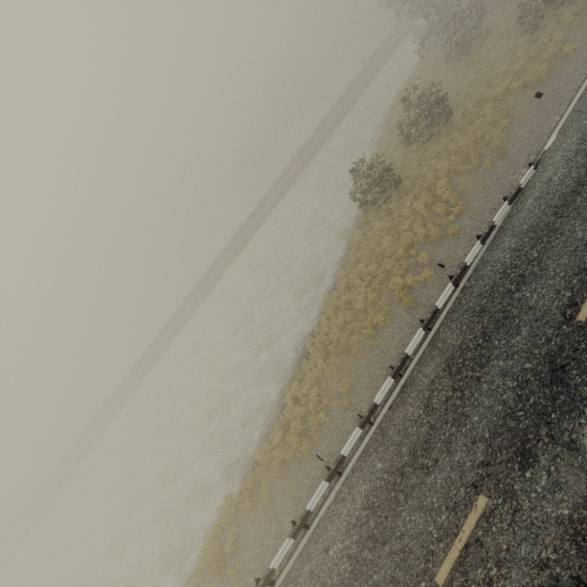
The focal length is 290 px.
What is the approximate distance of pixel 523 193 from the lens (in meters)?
11.4

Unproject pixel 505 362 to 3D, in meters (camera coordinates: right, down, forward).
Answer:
(6.09, 1.99, 8.42)

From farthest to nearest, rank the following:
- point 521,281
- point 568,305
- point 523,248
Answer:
1. point 523,248
2. point 521,281
3. point 568,305

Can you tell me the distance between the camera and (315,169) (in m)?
34.5

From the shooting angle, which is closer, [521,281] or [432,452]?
[432,452]

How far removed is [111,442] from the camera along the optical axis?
31.5 m

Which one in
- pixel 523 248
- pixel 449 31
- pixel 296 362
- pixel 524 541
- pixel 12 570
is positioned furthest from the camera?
pixel 12 570

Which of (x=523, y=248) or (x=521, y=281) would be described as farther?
(x=523, y=248)

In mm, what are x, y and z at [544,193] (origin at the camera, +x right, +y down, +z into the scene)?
(9148, -3629, 10703)

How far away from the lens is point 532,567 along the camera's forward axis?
5980 mm

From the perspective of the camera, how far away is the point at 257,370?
18891mm

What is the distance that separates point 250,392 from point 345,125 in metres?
33.4

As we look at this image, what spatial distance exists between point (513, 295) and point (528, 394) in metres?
3.23

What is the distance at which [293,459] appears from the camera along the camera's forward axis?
1217cm

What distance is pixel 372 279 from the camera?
49.4 feet

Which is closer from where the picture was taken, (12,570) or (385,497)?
(385,497)

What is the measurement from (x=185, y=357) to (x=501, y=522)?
28474 mm

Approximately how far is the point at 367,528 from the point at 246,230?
110ft

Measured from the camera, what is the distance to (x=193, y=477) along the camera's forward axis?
17.2m

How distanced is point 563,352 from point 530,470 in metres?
3.09

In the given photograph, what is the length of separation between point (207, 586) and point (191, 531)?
11.8ft
